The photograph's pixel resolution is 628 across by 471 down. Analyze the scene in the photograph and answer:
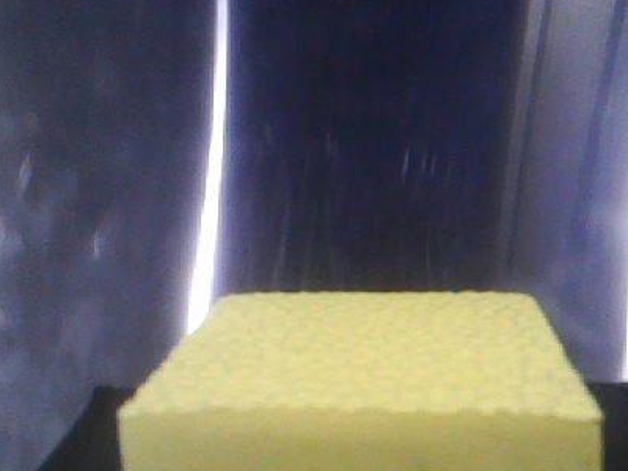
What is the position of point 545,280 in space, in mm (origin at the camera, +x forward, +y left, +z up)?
(214, -65, -13)

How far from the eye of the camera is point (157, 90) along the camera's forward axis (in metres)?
0.259

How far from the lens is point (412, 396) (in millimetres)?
78

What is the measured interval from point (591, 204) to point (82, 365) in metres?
0.151

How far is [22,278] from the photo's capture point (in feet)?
0.771

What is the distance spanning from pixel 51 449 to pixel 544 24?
7.48 inches

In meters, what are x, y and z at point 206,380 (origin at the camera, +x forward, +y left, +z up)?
(0.084, 0.011, -0.016)

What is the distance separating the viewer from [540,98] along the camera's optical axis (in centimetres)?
23.0

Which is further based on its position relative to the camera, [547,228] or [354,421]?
[547,228]

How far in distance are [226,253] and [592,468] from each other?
0.172m

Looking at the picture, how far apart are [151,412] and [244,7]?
0.683ft

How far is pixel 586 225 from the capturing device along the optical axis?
8.48 inches

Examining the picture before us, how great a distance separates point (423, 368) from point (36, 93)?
0.697 feet

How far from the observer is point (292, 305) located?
10.8cm

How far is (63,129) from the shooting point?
0.256m

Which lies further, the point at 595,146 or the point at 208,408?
the point at 595,146

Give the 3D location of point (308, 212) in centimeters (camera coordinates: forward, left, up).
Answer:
(23.9, 0.2, 0.7)

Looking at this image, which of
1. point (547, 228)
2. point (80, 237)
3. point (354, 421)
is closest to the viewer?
point (354, 421)

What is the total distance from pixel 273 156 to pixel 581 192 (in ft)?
0.311

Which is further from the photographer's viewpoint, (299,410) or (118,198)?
(118,198)

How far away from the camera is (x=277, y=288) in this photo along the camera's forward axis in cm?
23.4

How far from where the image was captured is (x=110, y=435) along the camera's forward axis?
101 millimetres

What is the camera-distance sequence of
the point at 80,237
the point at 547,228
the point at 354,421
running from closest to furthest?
the point at 354,421, the point at 547,228, the point at 80,237
